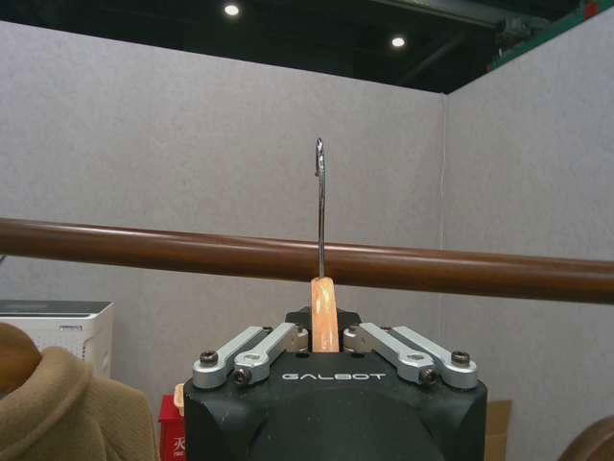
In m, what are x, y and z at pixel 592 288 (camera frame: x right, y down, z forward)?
(0.144, 0.029, 0.163)

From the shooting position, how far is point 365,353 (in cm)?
14.1

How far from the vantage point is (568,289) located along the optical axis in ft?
0.540

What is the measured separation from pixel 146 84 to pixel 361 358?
105.1cm

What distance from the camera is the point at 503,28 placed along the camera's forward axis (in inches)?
122.19

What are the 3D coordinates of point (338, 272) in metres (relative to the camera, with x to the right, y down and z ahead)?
(0.018, 0.023, 0.184)

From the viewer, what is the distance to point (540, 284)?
166 mm

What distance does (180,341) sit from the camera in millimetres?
1379

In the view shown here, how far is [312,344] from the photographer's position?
0.169m

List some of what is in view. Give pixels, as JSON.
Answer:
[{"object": "hanger", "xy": [323, 311]}]

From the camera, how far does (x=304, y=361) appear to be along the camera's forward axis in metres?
0.132

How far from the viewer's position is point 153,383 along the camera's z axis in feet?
4.683
